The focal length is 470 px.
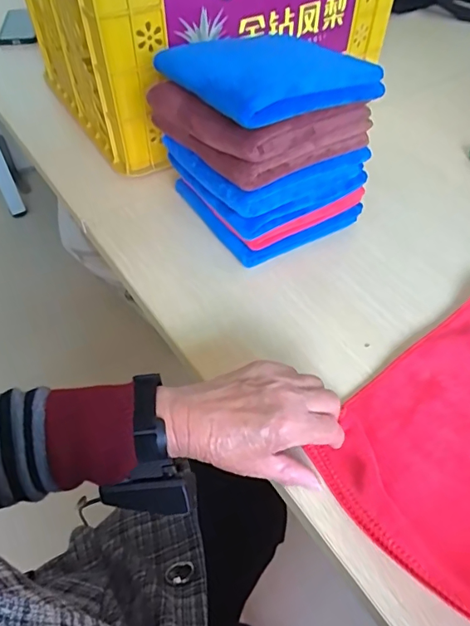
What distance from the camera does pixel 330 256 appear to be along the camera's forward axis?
1.841ft

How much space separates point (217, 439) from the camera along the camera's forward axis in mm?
342

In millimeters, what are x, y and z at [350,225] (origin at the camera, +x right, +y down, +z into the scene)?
(148, -112, 601)

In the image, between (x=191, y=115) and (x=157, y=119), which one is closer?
(x=191, y=115)

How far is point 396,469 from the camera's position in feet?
1.241

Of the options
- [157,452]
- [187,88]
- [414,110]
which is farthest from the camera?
[414,110]

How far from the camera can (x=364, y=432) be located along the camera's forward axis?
0.398 metres

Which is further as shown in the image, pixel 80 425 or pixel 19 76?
pixel 19 76

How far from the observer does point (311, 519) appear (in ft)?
1.193

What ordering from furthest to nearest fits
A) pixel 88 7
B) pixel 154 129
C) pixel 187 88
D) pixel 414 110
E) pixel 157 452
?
pixel 414 110
pixel 154 129
pixel 88 7
pixel 187 88
pixel 157 452

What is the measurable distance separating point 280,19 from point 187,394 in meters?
0.545

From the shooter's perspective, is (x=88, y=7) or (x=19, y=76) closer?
(x=88, y=7)

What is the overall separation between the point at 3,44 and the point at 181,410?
3.604 ft

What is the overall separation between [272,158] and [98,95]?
0.311 metres

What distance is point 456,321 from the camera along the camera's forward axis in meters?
0.485

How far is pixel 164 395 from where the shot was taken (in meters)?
0.361

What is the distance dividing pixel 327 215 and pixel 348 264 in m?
0.065

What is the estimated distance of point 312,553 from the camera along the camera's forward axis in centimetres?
113.5

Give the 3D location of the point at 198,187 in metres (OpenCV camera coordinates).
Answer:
(-0.043, -0.147, 0.553)

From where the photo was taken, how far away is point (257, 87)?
41.5cm

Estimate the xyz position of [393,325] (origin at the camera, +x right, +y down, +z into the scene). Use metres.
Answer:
(0.166, 0.013, 0.496)

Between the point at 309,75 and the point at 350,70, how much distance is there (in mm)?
50

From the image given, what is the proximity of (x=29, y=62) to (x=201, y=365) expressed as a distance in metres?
0.998
